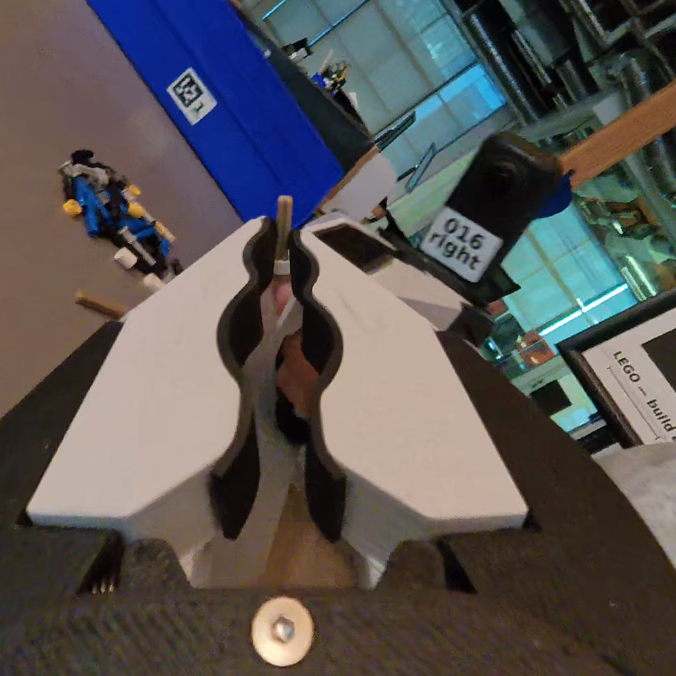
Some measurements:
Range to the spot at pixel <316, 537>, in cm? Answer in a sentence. In camera coordinates, the spot at pixel <316, 537> has a depth of 28 cm.
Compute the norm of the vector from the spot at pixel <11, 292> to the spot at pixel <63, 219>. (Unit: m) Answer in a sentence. The spot at pixel <11, 292> and the spot at pixel <63, 219> are 0.06 m apart.
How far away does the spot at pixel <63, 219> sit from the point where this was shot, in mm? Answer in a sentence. In this image, the depth of the spot at pixel <63, 219> is roughly 215 mm.
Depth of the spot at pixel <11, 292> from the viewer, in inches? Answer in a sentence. The spot at pixel <11, 292> lies at roughly 7 in from the camera.
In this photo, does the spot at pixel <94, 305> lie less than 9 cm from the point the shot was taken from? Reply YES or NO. NO
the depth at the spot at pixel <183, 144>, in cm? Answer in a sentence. The camera sees the spot at pixel <183, 144> at a depth of 44 cm.
